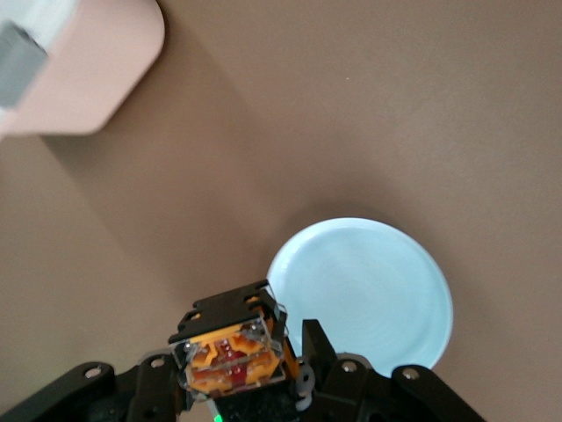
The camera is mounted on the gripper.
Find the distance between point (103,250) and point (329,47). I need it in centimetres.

38.4 cm

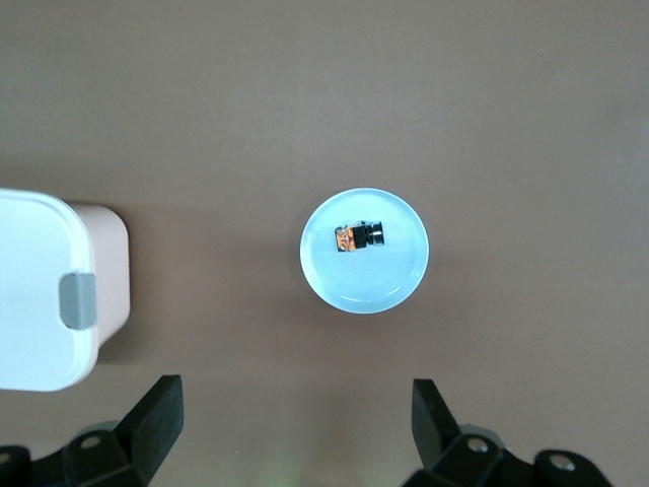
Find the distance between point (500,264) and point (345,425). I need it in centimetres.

35.3 cm

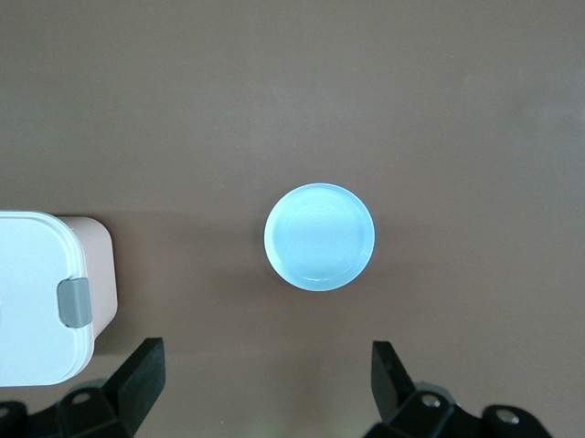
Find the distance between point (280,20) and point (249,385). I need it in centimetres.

63.4 cm

